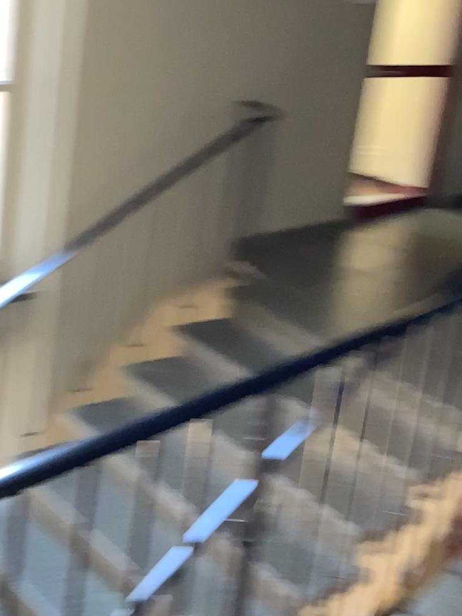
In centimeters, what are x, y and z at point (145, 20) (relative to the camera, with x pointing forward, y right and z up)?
(465, -40, 138)

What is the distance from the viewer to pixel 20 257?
4823mm

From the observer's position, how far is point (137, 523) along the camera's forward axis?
4.37 metres

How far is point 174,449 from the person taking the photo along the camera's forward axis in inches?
182

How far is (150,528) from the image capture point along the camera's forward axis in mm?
4328

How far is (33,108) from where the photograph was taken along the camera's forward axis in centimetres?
460

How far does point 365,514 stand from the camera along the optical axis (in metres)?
3.95

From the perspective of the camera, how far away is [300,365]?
15.8ft

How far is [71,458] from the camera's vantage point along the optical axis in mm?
4686

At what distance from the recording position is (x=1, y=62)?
4.40 meters
